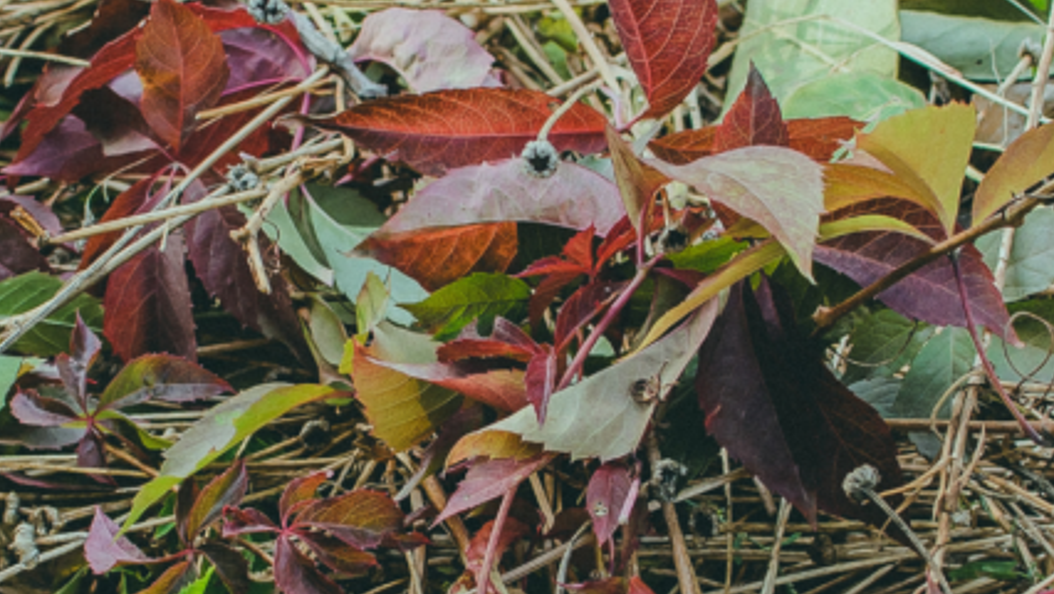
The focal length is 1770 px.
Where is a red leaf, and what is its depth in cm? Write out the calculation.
Pixel: (468, 127)
Endpoints: (320, 124), (604, 124)
Size in pixels = 604 − 320 = 284 px
True size ≈ 8.3 cm
Depth = focal length × true size / size in pixels = 1770 × 8.3 / 284 = 51.7 cm
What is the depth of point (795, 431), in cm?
50.6
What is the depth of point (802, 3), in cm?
68.6
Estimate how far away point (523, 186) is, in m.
0.504
